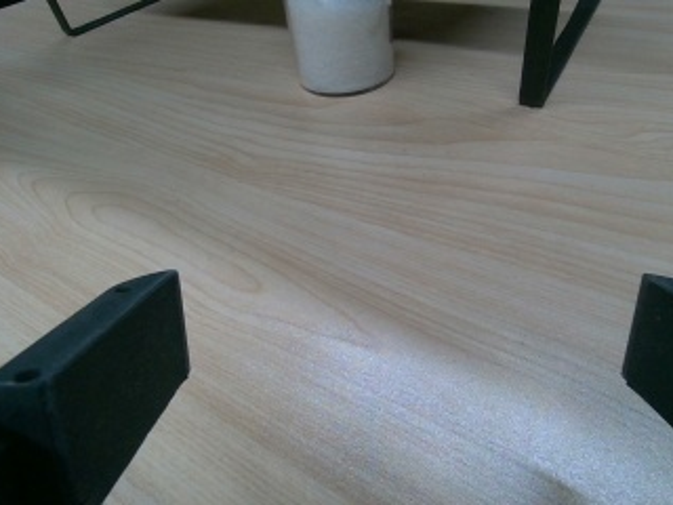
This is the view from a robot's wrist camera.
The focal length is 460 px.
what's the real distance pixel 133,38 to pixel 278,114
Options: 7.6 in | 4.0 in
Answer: 7.6 in
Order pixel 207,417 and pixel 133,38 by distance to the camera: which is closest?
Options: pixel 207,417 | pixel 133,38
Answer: pixel 207,417
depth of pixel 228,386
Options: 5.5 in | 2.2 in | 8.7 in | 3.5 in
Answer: 5.5 in
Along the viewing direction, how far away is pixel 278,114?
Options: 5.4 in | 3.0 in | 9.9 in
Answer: 9.9 in
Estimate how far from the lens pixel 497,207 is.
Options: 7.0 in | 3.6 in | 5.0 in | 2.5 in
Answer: 7.0 in
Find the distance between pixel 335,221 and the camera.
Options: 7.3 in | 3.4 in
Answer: 7.3 in
